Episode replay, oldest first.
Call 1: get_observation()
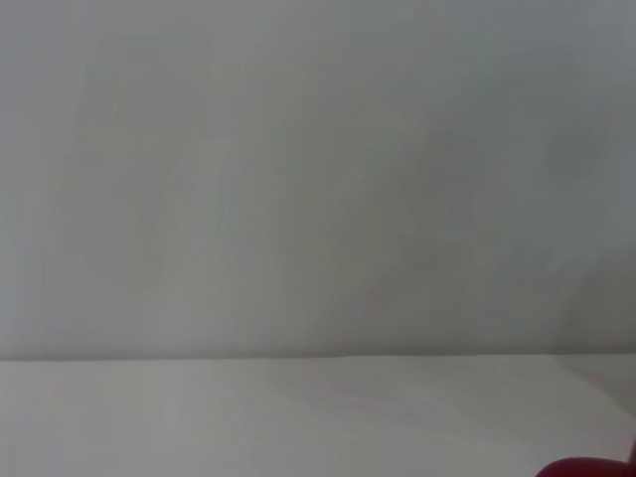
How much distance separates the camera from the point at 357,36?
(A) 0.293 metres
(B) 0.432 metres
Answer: B
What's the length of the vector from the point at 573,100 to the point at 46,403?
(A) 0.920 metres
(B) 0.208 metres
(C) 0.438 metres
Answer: C
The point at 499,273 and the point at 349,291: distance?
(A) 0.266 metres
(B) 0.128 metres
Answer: B
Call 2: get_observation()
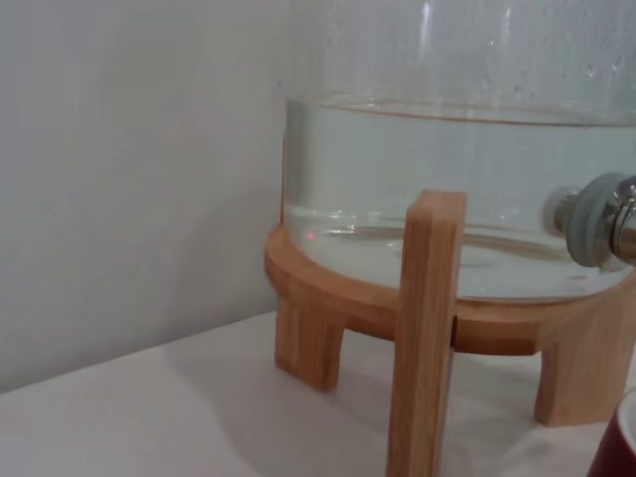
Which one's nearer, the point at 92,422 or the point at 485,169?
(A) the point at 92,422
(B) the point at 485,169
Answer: B
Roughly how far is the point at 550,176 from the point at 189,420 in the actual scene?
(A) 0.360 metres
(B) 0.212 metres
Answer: B
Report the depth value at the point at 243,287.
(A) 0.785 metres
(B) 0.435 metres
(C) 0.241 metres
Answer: B
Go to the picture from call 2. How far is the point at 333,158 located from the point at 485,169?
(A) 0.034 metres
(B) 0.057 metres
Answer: B
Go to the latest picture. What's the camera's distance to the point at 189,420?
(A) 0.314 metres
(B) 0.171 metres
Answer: A
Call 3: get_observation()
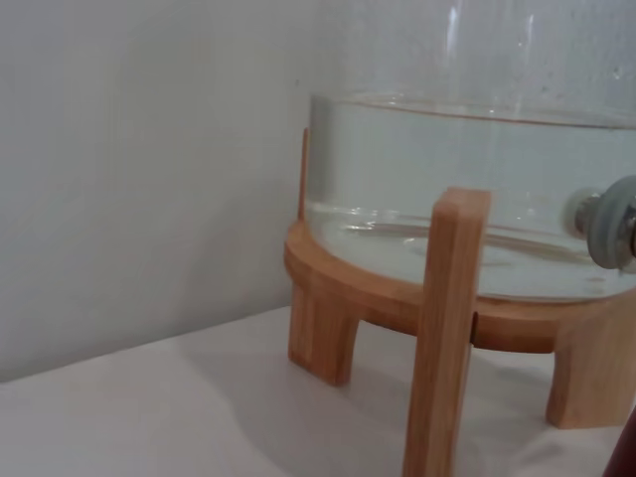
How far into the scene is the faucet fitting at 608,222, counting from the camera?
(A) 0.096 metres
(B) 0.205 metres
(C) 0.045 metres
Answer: B
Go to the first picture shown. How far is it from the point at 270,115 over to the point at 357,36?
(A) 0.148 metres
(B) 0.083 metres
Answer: B
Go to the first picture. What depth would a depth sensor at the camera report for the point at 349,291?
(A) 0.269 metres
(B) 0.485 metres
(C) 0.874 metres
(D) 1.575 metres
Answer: B
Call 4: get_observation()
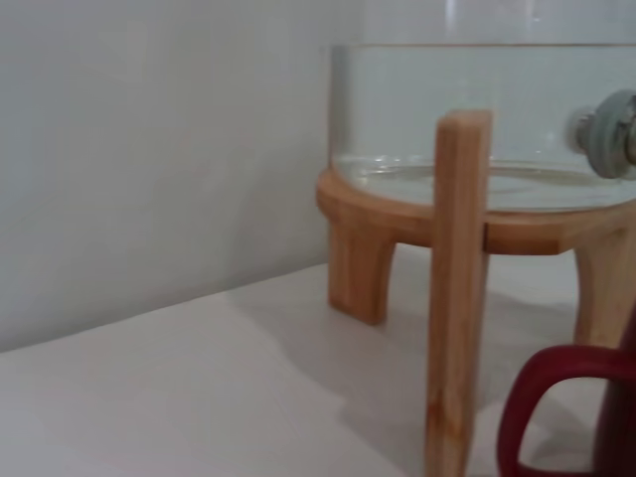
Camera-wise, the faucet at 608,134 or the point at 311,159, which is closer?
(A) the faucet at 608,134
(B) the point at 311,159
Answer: A
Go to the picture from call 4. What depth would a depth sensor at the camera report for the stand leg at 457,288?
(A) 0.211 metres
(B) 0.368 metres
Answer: A
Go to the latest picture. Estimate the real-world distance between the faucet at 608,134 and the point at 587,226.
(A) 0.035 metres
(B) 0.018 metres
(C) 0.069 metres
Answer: A
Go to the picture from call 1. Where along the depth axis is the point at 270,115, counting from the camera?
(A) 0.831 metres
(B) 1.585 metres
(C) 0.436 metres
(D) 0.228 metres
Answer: C
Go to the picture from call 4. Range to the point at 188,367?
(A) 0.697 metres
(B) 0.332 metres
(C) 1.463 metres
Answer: B
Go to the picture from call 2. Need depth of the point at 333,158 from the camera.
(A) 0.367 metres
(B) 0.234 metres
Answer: B
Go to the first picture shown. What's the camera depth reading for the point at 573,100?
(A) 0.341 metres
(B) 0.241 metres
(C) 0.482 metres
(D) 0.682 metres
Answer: C
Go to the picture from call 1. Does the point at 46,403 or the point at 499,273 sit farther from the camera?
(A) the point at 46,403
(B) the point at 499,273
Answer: B
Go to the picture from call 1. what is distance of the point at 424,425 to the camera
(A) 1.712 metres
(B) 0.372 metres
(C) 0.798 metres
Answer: B
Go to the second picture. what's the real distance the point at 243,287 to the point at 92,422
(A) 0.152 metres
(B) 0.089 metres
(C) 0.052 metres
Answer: A
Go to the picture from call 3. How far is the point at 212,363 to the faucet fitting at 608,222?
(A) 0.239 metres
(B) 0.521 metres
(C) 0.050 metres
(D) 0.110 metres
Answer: A
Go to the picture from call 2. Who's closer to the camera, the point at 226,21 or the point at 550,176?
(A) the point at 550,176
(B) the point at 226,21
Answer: A
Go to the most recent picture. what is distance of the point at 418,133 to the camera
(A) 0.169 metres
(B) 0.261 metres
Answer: B
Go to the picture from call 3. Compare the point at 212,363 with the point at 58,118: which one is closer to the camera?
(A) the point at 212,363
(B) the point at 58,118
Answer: B
